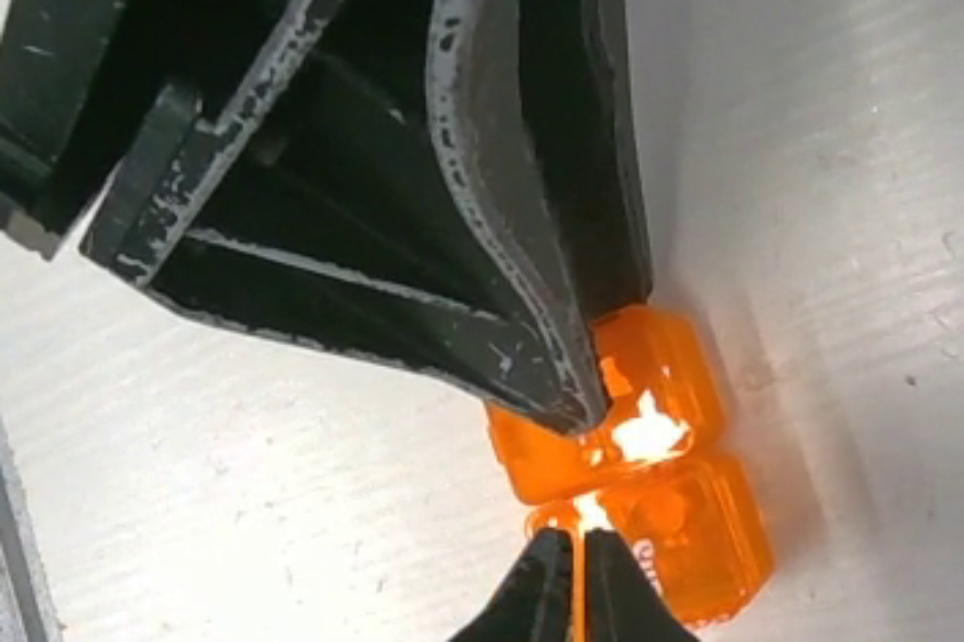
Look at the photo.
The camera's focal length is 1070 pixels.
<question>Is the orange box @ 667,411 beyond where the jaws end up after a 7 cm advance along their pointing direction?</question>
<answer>No.</answer>
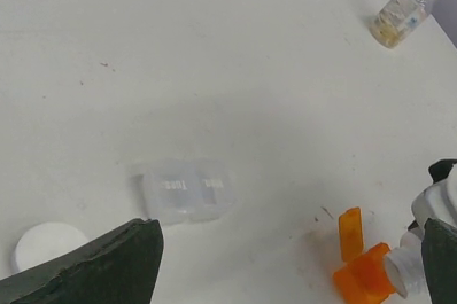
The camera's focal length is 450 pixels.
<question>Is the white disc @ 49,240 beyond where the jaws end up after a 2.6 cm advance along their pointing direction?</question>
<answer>Yes.</answer>
